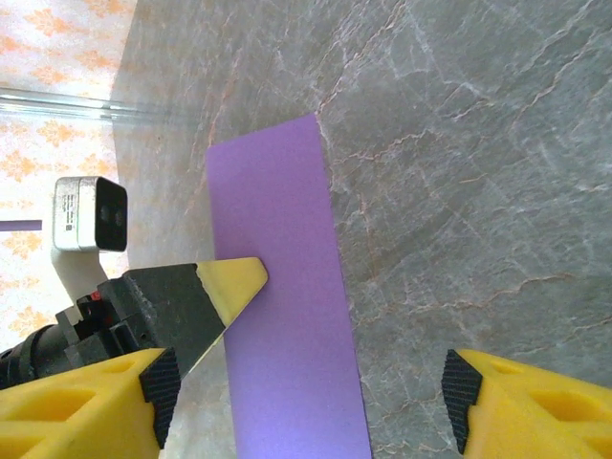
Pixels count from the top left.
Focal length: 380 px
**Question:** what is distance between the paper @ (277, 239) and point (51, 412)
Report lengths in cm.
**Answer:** The distance is about 16.4 centimeters.

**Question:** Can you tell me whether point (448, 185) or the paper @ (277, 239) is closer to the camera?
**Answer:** Point (448, 185) is in front.

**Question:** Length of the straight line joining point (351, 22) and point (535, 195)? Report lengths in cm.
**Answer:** The distance is about 11.8 centimeters.

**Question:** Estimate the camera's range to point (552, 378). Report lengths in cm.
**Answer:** Somewhere near 7.4 centimeters.

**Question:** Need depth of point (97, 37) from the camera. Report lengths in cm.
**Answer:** 58.0 centimeters from the camera.

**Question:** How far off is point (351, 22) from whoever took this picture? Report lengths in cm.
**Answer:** Approximately 17.8 centimeters.

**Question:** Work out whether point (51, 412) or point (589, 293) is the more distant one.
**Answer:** Point (589, 293) is the farther one.

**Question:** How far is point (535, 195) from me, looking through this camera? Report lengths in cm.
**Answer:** Roughly 11.8 centimeters.

